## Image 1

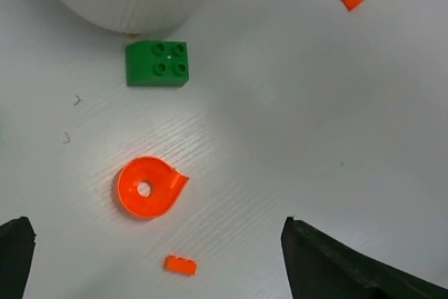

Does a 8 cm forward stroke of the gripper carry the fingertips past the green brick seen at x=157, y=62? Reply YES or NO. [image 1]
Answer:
NO
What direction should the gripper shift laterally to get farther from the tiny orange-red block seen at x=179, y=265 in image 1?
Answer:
left
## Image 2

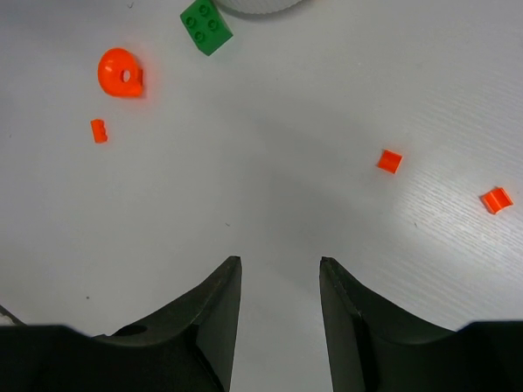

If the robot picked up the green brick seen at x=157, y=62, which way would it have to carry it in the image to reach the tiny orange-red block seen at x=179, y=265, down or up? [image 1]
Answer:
down
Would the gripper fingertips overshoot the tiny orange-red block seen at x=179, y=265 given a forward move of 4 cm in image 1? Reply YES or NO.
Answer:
NO
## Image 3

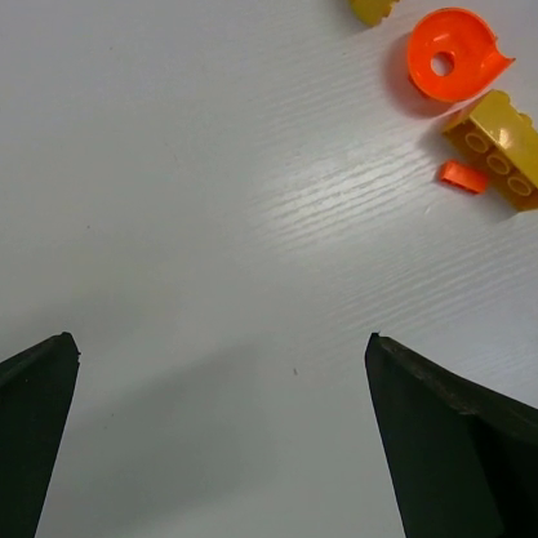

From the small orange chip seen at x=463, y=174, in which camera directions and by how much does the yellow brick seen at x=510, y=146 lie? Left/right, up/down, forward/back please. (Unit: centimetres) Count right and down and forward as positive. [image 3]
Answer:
+1.3, -0.9, -2.3
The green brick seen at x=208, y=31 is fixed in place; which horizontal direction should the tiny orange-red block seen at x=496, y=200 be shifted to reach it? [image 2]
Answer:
left
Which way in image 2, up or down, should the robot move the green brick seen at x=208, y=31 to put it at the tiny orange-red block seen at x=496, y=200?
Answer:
down
